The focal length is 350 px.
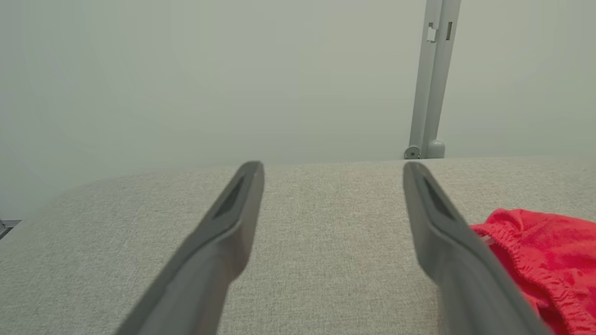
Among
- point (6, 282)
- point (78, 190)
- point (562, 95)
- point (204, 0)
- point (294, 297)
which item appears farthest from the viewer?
point (562, 95)

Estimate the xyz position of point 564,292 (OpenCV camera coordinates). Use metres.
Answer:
(0.160, 0.076, 0.198)

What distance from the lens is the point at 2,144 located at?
0.76 meters

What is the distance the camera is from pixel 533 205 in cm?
35.3

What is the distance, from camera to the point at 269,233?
33.7 cm

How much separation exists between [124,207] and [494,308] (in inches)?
16.08

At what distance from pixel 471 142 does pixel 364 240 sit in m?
0.58

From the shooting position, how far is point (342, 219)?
34.9 centimetres

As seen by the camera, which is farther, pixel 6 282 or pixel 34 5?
pixel 34 5

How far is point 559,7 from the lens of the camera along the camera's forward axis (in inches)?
24.49

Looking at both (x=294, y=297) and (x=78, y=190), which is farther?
(x=78, y=190)

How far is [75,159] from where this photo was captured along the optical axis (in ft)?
2.55

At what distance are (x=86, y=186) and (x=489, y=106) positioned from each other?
756 millimetres

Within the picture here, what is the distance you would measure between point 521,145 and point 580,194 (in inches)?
18.27

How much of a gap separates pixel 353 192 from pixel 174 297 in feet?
1.11

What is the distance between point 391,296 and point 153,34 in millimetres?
613

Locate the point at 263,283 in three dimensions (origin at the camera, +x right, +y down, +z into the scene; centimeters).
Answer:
(-2.6, 9.3, 28.6)

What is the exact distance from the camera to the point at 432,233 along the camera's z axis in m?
0.08

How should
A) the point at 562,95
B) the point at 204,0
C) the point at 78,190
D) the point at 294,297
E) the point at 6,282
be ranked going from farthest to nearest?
1. the point at 562,95
2. the point at 204,0
3. the point at 78,190
4. the point at 6,282
5. the point at 294,297

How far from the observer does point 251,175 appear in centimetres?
9.8

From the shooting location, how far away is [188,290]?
6.8 centimetres

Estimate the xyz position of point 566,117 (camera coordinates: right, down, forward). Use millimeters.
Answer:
(606, -113, 737)

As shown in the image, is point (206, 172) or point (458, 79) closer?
point (206, 172)
